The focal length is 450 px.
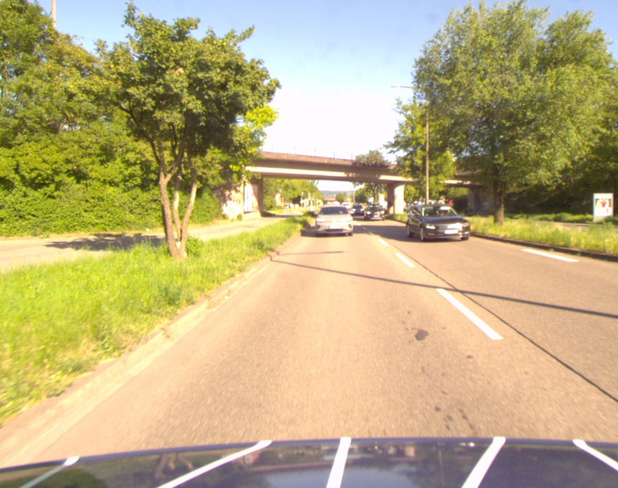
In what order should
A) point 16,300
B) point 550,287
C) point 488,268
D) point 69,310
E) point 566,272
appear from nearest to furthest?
point 69,310, point 16,300, point 550,287, point 566,272, point 488,268

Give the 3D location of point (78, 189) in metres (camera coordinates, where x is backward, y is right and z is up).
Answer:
(-20.68, -9.92, 2.43)

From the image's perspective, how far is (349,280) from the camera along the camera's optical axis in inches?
408

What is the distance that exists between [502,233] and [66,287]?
14.7 m

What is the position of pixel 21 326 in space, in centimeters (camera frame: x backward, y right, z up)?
(-577, -336, -95)

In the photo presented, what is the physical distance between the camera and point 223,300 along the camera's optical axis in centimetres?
827

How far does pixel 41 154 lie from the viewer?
1934 cm

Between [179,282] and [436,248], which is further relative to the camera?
[436,248]

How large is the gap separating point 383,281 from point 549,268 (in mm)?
4195

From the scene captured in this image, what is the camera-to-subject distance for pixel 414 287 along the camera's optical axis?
29.7 feet

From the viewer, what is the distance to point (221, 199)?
34282 millimetres

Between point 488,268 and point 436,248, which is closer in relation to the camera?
point 488,268

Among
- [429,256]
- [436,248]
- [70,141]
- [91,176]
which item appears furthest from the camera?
[91,176]

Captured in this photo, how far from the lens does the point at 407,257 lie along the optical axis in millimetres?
13732

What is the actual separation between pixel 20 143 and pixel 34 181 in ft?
5.27

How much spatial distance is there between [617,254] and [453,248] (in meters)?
6.01

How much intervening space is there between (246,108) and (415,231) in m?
10.8

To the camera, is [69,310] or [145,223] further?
[145,223]

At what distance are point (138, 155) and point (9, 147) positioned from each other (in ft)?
16.7

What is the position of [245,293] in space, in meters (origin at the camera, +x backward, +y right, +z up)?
(-9.14, -1.19, -0.94)

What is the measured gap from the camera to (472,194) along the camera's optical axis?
76.8 meters

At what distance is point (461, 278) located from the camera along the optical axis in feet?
32.0

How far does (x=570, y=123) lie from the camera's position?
15.5 meters
